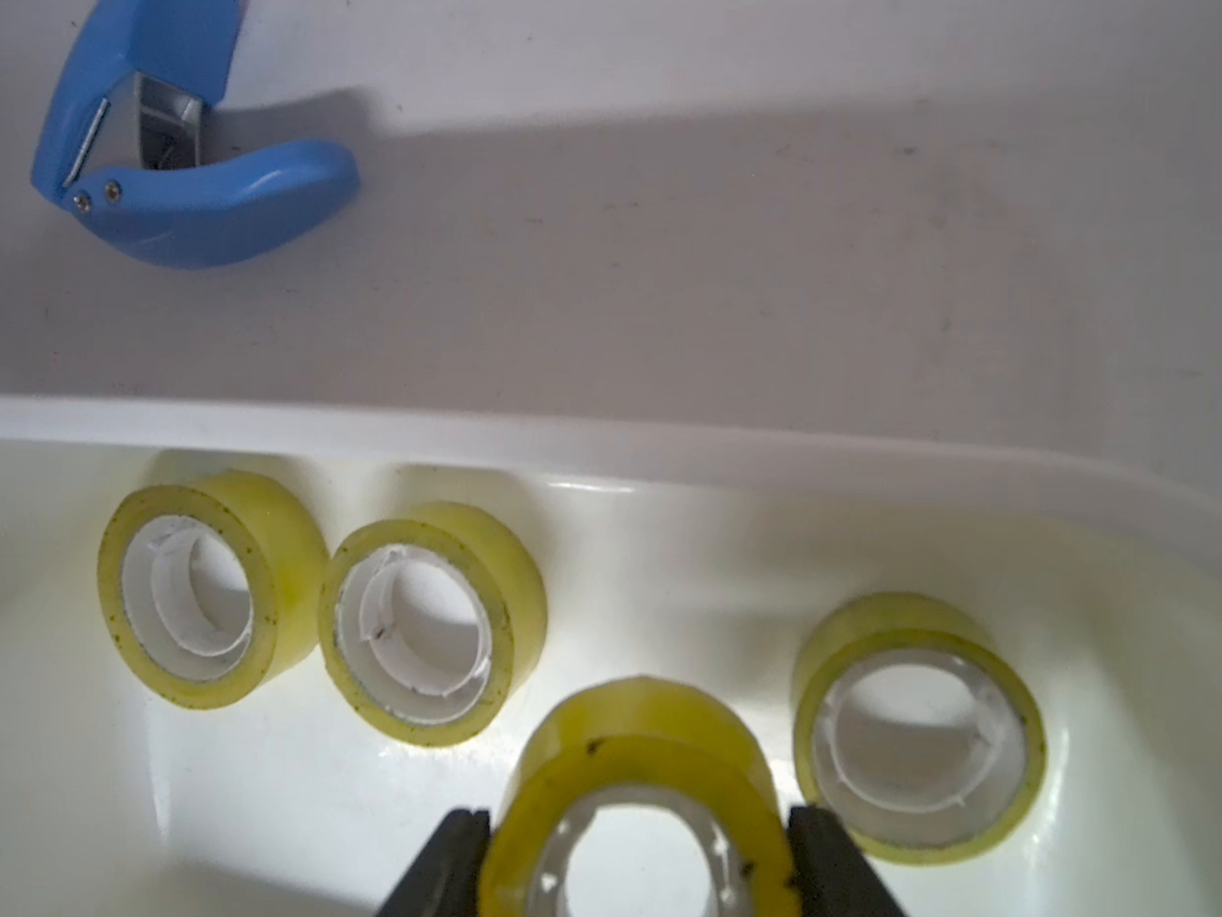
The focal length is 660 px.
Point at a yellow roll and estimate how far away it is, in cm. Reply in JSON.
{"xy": [213, 610], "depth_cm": 17.2}
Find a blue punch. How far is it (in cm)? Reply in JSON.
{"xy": [180, 213], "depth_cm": 13.3}
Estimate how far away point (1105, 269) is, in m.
0.119
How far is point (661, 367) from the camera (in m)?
0.138
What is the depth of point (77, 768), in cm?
16.3
